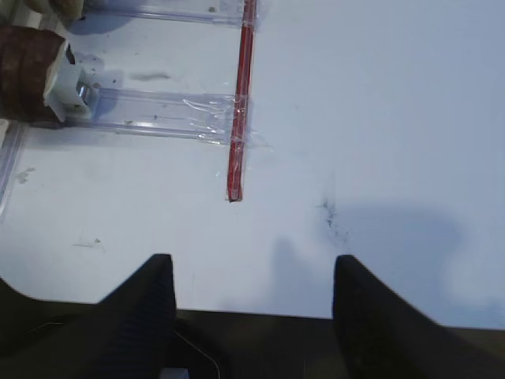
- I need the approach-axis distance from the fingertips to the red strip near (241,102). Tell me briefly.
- About 8.4 in.
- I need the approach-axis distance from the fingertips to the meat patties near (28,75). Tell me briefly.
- About 6.2 in.
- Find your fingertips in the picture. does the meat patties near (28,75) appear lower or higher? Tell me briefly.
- In the picture, the meat patties near (28,75) appears higher than the fingertips.
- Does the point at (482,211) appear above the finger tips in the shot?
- Yes.
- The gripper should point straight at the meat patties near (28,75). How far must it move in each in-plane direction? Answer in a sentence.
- Shift it 5.7 in left and 1.7 in up.
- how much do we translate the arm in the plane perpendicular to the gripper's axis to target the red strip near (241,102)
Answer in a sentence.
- Move 0.4 in left and 0.7 in up.
